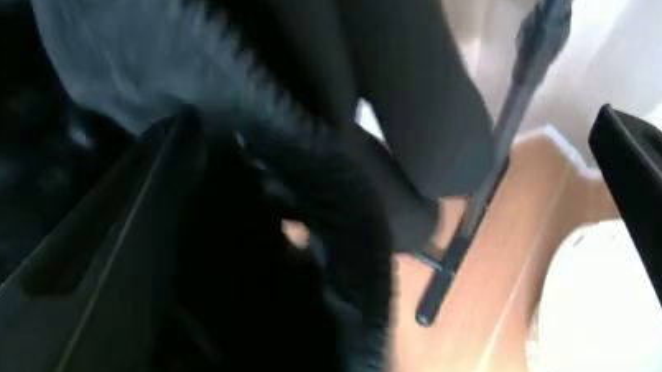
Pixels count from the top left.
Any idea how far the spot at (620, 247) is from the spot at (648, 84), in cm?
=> About 31 centimeters.
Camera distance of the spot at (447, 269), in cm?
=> 109 centimeters, roughly.
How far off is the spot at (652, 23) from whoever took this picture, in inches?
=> I'd estimate 27 inches.
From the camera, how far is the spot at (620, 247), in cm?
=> Maybe 93 centimeters.
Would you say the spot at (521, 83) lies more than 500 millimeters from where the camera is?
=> No.
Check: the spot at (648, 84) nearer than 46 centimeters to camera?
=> No.
